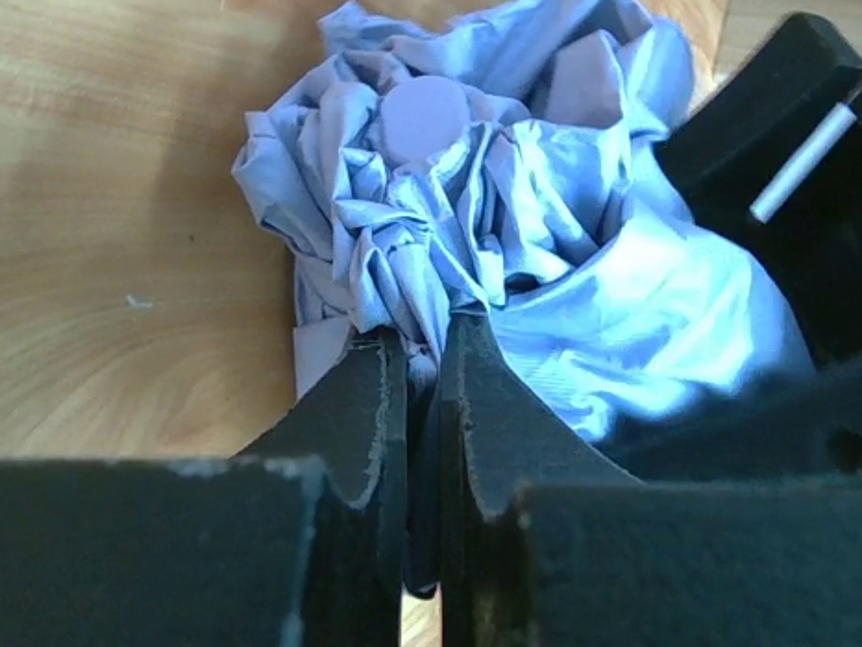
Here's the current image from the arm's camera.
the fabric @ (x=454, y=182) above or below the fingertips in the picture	above
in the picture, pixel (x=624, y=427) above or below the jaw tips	below
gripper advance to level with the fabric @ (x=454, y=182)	9 mm
